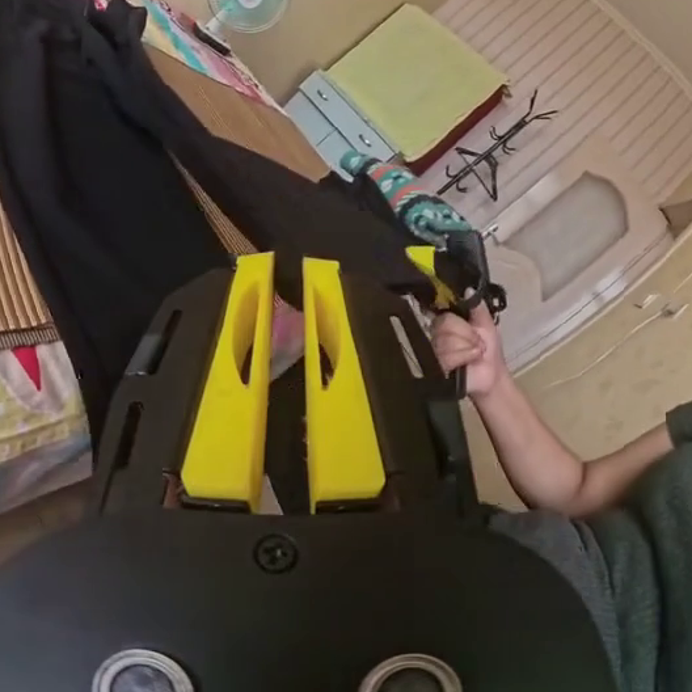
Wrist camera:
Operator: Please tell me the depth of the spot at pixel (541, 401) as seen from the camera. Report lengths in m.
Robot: 1.43 m.
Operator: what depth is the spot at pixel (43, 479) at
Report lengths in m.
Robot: 0.25 m.
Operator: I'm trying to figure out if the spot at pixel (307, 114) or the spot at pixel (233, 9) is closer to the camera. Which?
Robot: The spot at pixel (233, 9).
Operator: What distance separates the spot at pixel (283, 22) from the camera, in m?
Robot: 1.61 m.
